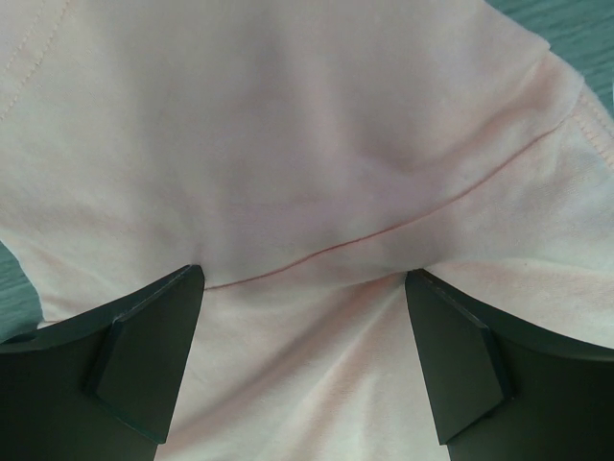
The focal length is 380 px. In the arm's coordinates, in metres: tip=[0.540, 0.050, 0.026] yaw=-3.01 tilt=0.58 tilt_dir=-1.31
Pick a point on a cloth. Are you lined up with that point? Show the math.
Cloth: pixel (314, 151)
Going straight down, the gripper lands at: (302, 270)
Offset right in the picture ≈ 0.004 m
Offset up in the picture ≈ 0.048 m
Picture right, in the arm's axes = (cos(yaw), sin(yaw)) = (cos(-3.01), sin(-3.01)) = (-0.991, -0.131)
Picture up, in the arm's axes = (-sin(yaw), cos(yaw)) = (0.131, -0.991)
Move = offset right × picture right + offset up × picture up = 0.004 × (-0.991, -0.131) + 0.048 × (0.131, -0.991) = (0.002, -0.048) m
Goal = tip + move = (0.540, 0.050) + (0.002, -0.048) = (0.542, 0.002) m
Length of the move = √(0.002² + (-0.048)²) = 0.048 m
Lined up (within 0.02 m)? 0.048 ≥ 0.02, so no
